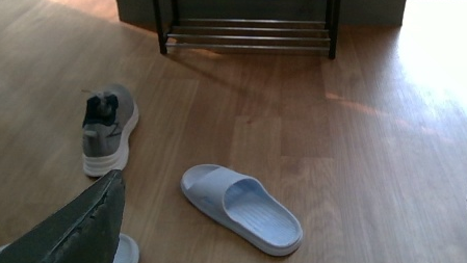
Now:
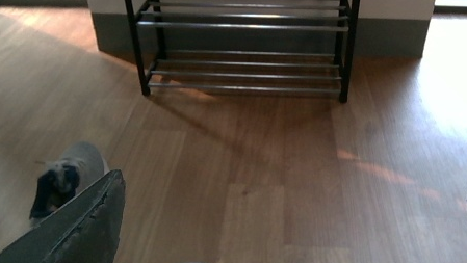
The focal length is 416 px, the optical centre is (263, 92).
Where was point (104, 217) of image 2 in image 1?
on the gripper
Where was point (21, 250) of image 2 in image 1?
on the gripper
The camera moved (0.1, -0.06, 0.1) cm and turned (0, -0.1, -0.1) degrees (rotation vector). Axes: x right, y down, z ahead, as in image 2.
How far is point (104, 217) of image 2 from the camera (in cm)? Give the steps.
Same point in image 1: it moves with the camera, so can't triangulate
Depth ≈ 8.6 cm
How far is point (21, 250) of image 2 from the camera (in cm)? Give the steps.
Same point in image 1: it moves with the camera, so can't triangulate
Depth ≈ 7.0 cm
